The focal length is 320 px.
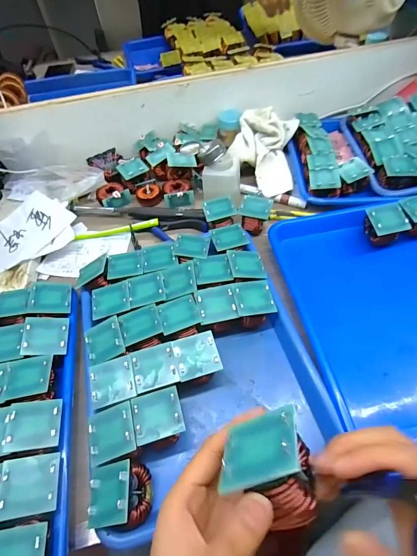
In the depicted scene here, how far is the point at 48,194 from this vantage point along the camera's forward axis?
0.581 meters

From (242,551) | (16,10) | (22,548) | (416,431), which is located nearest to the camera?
(242,551)

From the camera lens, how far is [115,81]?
835mm

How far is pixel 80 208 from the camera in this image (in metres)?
0.557

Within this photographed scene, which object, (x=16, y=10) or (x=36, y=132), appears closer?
(x=36, y=132)

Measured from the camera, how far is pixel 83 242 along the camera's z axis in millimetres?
522

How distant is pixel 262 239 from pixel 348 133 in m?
0.318

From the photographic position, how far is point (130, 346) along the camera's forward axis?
0.360 metres

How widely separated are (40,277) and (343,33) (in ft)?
2.559

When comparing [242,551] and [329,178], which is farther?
[329,178]

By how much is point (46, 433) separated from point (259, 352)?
0.782ft

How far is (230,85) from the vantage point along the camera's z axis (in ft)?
1.971

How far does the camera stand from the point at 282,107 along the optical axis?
26.78 inches

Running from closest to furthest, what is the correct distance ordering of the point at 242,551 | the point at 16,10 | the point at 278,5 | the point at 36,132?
1. the point at 242,551
2. the point at 36,132
3. the point at 278,5
4. the point at 16,10

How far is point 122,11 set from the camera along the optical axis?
141.6cm

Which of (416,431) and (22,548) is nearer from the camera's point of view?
(22,548)

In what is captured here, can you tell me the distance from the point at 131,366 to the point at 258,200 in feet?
1.002

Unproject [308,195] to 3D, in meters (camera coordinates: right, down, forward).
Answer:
(0.164, -0.135, 0.523)

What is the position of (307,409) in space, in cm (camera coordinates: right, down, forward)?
(10.7, 14.2, 34.4)

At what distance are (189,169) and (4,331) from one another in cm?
39.4

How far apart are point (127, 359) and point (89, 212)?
12.45 inches

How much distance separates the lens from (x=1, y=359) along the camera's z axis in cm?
36.4

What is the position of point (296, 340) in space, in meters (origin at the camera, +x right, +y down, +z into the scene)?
(0.101, 0.071, 0.364)
